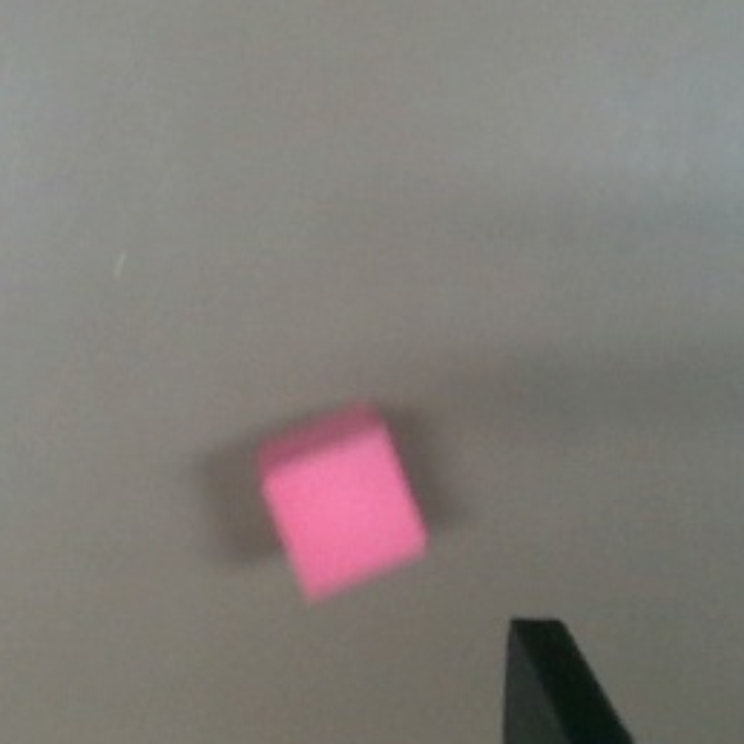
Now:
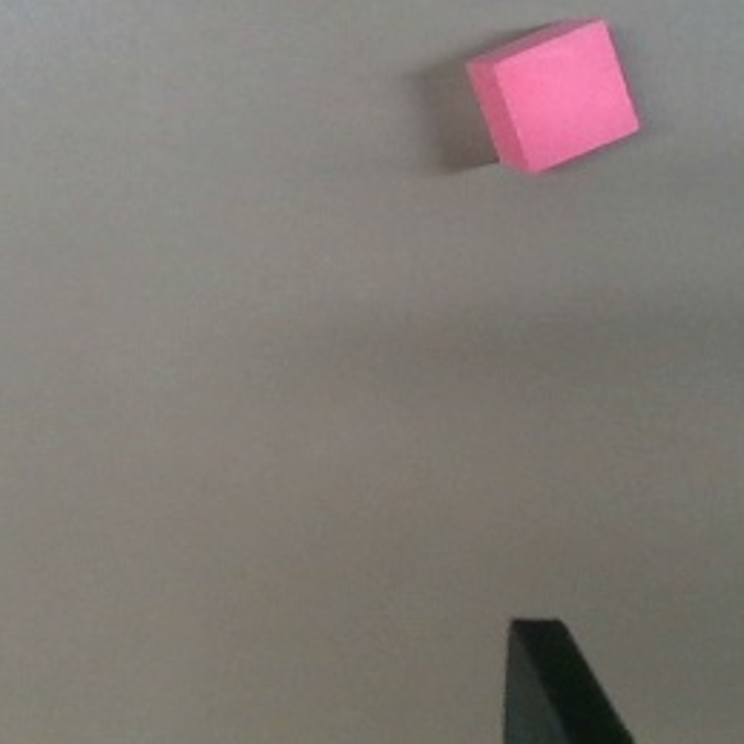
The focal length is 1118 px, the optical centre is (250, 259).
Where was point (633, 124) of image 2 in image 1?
[420, 540]
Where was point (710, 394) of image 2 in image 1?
out of view
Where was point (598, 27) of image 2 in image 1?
[382, 437]
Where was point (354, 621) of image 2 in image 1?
out of view
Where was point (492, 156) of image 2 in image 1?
[287, 546]
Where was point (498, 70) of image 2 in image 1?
[268, 482]
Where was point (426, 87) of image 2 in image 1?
[213, 472]
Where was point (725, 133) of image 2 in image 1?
[543, 519]
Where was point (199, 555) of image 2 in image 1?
out of view
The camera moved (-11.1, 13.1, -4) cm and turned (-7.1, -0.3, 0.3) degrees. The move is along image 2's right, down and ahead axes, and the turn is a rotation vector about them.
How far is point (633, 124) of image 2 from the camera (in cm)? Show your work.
Match in image 1: (420, 540)
Lens distortion: small
Corrected for the turn = (420, 540) rotated by (7.1, 0.3, -0.3) degrees = (423, 396)
Parallax in y = 396 - 124 = 272 px
Pixels from centre = 396 - 259 = 137 px
Depth = (focal length * move down - pixels from centre * move ahead) / parallax = (1118 * 13.1 - 137 * (-4)) / 272 = (14645.8 - (-548)) / 272 = 15193.8 / 272 = 55.9 cm
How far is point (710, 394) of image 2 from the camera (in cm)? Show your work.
Match in image 1: out of view, so can't triangulate
Depth by eye ~ 64.6 cm
